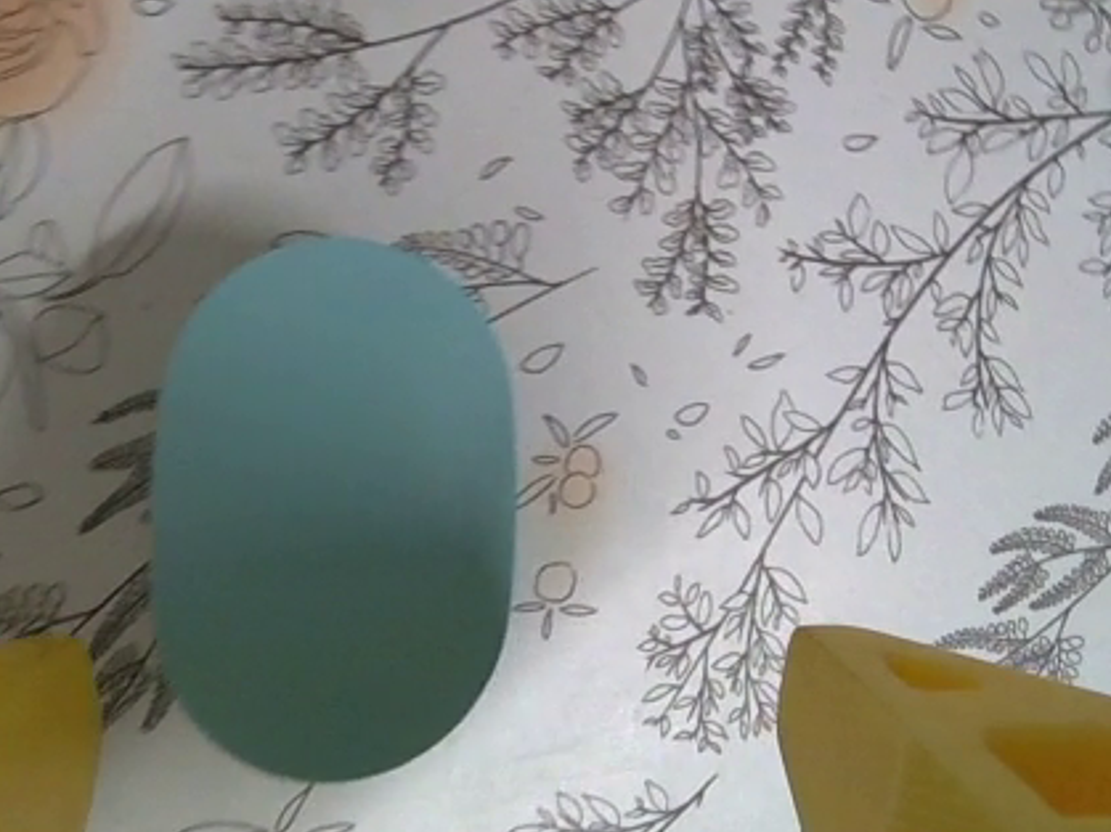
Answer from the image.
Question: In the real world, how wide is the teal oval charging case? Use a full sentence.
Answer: The real-world width of the teal oval charging case is close to 4.0 centimetres.

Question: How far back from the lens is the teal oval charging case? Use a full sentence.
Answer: The z-distance from the camera to the teal oval charging case is 11.2 centimetres.

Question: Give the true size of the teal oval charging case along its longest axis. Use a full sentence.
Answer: Measured along its longest side, the teal oval charging case is about 5.9 centimetres.

